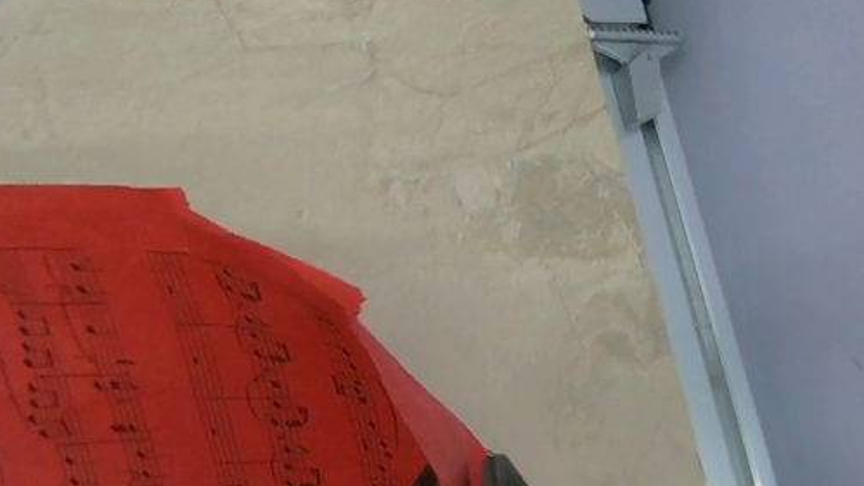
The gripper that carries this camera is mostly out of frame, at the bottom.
distance from fingertips to the red page at (47, 369)?
A: 5.3 in
B: 7.5 in

A

